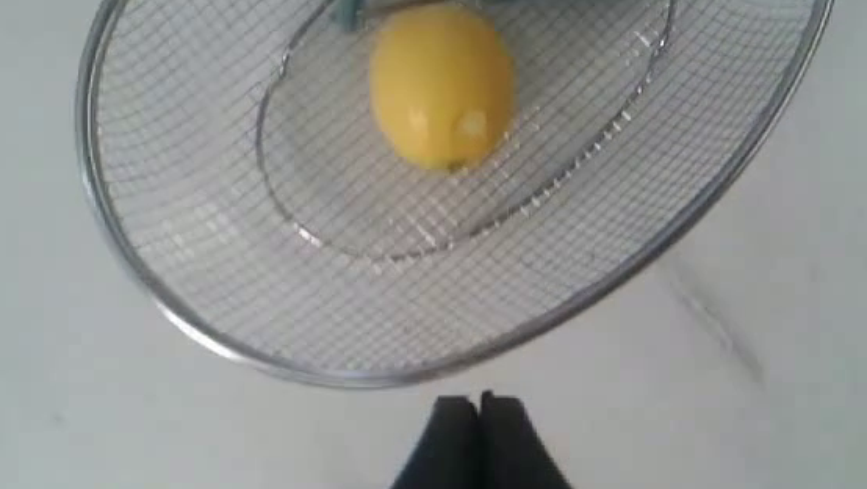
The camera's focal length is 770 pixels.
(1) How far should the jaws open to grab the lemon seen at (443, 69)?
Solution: About 5.4 cm.
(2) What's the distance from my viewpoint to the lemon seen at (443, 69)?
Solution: About 28.1 cm.
